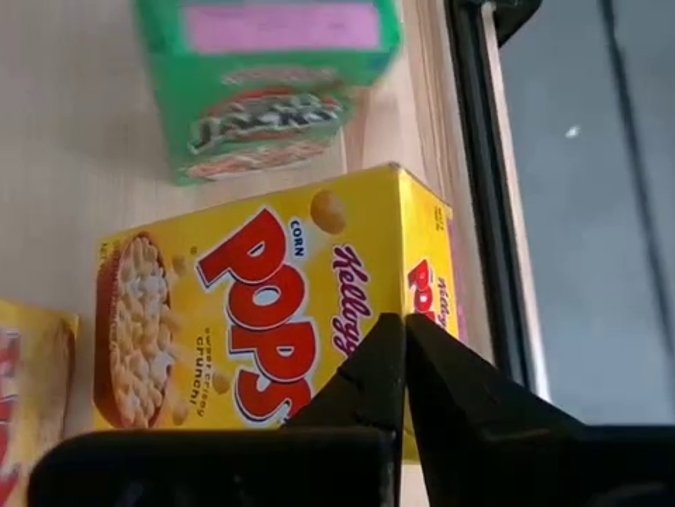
How long would a straight line from point (x=315, y=192) to point (x=463, y=124) be, in meters? Roughly is fine.
Answer: 0.23 m.
Checking: how far is the yellow box near (x=258, y=310) from my camera right now, in meters? Roughly is fine. It may not be in the frame, in which case answer "absent".
Answer: 0.13 m.
Work out how far point (x=606, y=385) is from the camera's viewpoint. (in meters) Roughly is fine.
Answer: 1.41 m.
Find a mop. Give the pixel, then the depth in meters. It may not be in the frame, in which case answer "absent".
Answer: absent
